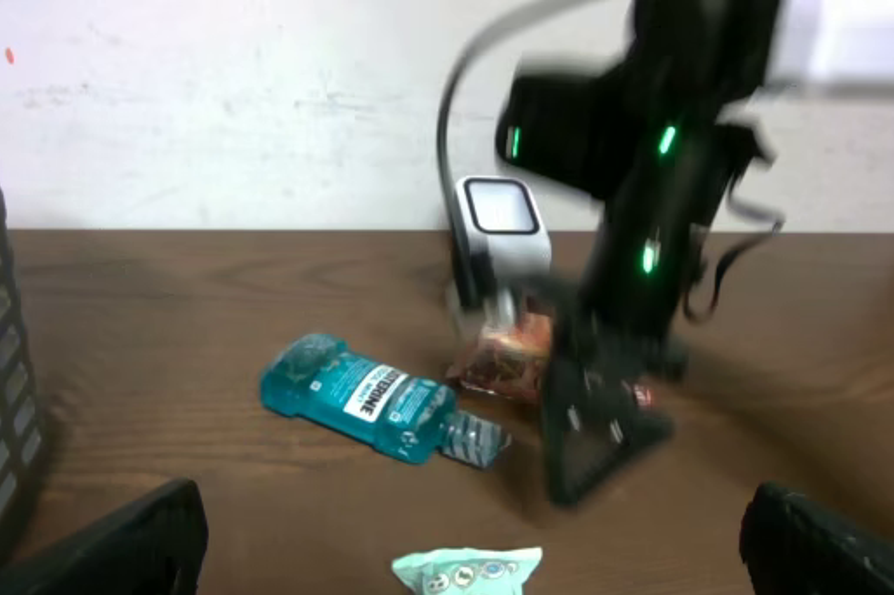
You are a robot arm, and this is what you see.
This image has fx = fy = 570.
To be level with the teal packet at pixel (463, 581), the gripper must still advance 0.14 metres.
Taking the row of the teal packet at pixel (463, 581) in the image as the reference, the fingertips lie above it.
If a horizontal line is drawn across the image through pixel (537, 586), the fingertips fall above it.
